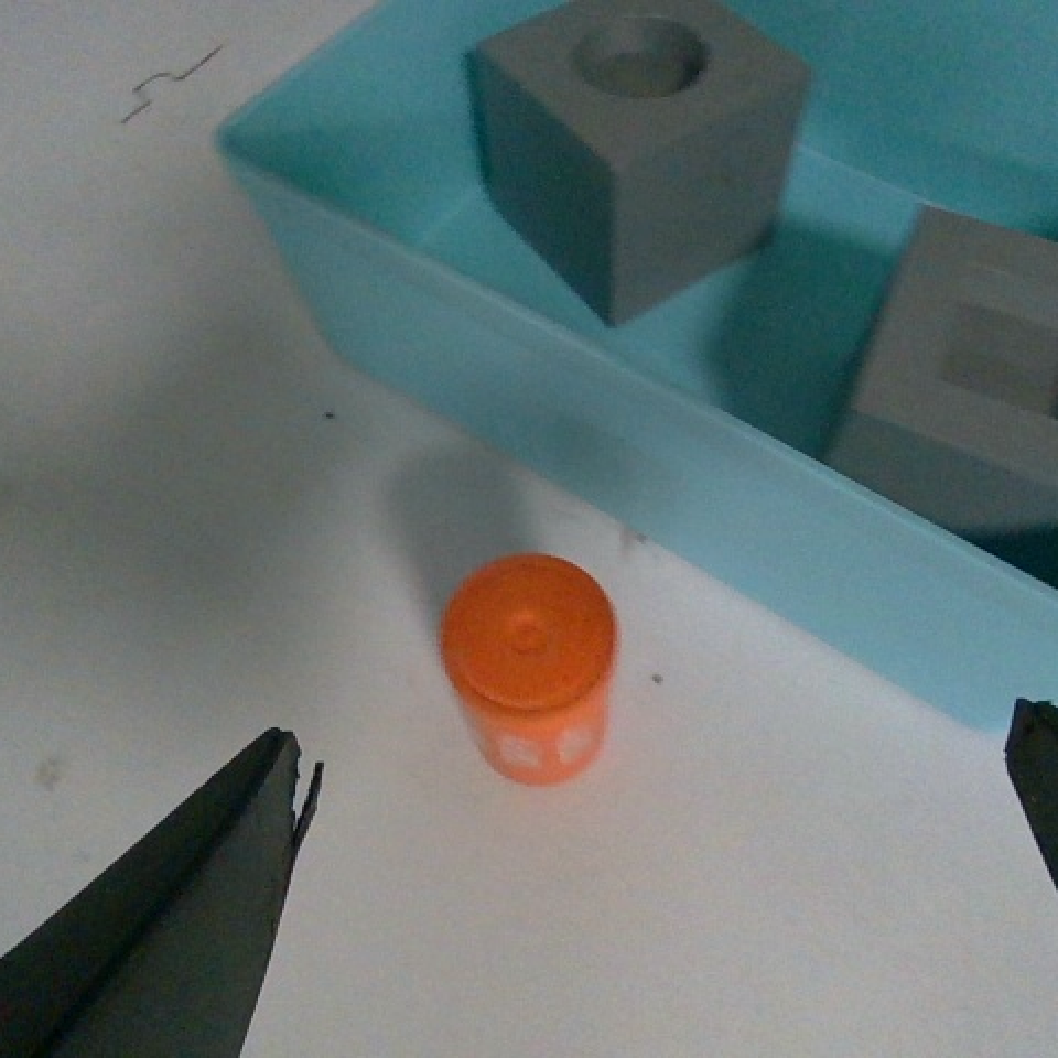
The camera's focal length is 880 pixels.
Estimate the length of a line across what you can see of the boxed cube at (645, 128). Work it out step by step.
Physical size: about 12.9 cm
Opposite edges: (501, 211), (783, 50)
Size in pixels = sqrt((783 - 501)^2 + (211 - 50)^2) = 325 px
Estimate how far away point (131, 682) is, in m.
0.31
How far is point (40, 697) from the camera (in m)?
0.31
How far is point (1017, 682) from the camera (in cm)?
24.4
